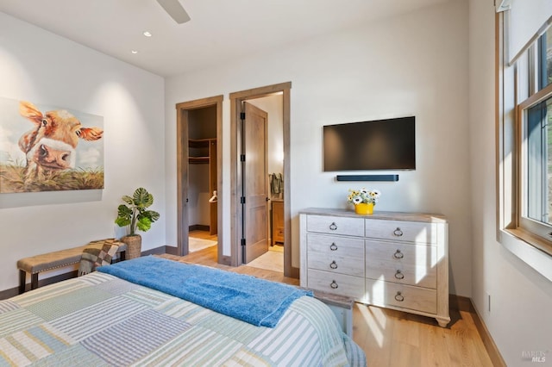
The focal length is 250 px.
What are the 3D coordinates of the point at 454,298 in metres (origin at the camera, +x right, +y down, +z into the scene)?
(1.72, 1.11, 2.40)

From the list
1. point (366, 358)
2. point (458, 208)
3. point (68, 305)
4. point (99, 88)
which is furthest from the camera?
point (99, 88)

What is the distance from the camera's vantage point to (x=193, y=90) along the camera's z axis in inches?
157

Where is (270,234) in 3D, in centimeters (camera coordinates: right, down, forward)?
(-11, 98, 479)

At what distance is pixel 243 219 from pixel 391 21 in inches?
118

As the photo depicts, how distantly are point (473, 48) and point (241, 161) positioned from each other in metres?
2.83

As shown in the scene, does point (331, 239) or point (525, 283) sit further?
point (331, 239)

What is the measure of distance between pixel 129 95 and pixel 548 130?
449 centimetres

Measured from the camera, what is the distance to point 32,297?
1.32 metres

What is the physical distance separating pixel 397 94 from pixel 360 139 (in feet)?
1.90

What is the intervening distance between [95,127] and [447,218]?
14.0 feet

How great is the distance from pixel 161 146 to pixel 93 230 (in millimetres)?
1624

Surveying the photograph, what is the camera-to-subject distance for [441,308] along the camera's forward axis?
6.88ft

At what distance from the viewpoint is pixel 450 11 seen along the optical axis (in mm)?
2416

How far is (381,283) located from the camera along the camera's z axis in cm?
232

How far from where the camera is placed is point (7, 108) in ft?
8.40

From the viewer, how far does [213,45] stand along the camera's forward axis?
10.5 ft

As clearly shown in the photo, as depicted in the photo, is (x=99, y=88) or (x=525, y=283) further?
(x=99, y=88)

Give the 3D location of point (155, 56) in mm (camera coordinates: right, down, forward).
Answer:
(-1687, -1783, 3502)

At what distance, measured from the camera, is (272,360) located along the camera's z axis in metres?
0.89

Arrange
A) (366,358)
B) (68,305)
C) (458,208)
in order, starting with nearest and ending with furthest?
(68,305)
(366,358)
(458,208)

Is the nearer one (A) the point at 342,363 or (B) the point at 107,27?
(A) the point at 342,363

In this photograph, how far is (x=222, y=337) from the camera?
0.99 meters
